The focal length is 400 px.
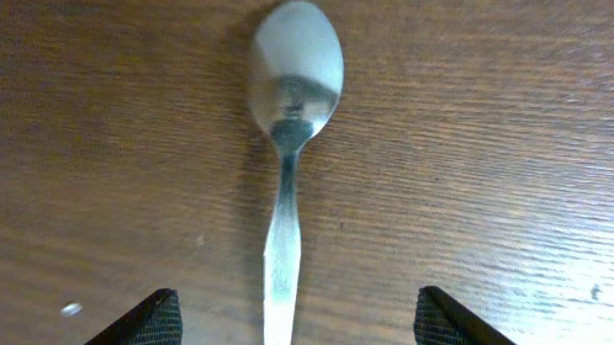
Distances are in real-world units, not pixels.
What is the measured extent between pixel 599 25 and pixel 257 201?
0.383 feet

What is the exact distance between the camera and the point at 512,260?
135mm

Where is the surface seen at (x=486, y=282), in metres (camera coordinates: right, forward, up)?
(0.061, 0.137, -0.038)

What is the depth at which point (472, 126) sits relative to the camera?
12.5cm

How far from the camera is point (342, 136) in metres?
0.13

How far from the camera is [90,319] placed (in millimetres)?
149

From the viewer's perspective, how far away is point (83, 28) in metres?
0.12

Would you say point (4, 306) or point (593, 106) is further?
point (4, 306)

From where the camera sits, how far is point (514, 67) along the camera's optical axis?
12.0cm

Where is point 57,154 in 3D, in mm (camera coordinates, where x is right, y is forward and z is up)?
(-85, 134, 6)

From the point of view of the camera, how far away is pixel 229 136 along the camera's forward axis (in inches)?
5.10

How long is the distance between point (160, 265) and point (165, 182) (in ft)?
0.10

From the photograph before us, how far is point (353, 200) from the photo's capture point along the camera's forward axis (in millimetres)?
133

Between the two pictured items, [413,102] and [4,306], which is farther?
[4,306]

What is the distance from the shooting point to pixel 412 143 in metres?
0.13

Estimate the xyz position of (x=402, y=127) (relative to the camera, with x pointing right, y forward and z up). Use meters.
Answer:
(0.030, 0.126, 0.014)

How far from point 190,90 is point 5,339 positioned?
0.12 metres

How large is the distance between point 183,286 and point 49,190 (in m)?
0.06

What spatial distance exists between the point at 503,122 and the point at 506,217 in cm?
3.1
